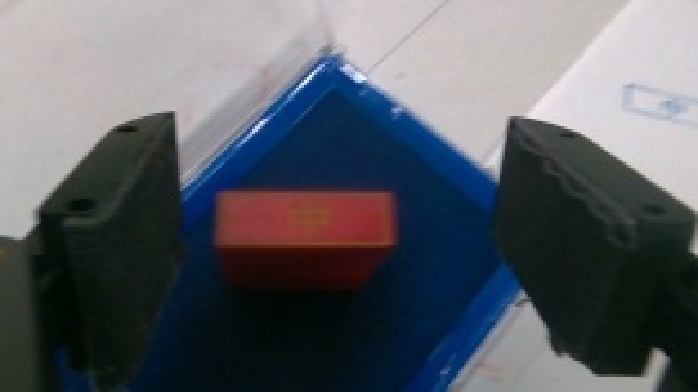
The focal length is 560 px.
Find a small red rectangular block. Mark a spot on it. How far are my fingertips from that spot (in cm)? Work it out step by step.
Where the fingertips would meet: at (326, 184), depth ≈ 10.8 cm
Small red rectangular block: at (307, 238), depth ≈ 11.1 cm
Forward = object depth − fingertip depth = 11.1 − 10.8 = 0.3 cm
Right of the fingertips ≈ -0.3 cm
Down from the fingertips ≈ 1.0 cm
Total distance = √(forward² + right² + down²) = √(0.3² + (-0.3)² + 1.0²) = 1.1 cm
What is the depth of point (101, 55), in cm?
17.7
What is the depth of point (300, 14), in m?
0.19
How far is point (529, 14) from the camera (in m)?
0.19
